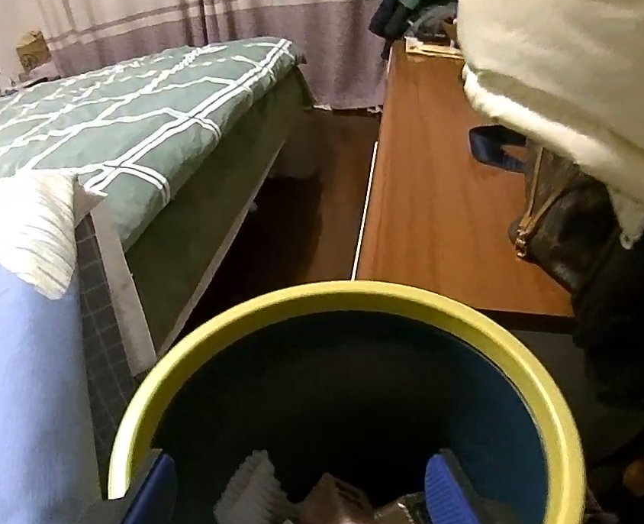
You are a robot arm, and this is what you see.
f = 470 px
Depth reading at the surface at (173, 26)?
2.60 meters.
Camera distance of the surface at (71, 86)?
1.84 meters.
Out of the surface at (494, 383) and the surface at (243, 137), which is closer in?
The surface at (494, 383).
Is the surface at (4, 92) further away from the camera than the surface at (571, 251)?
Yes.
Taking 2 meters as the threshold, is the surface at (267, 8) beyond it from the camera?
Yes.
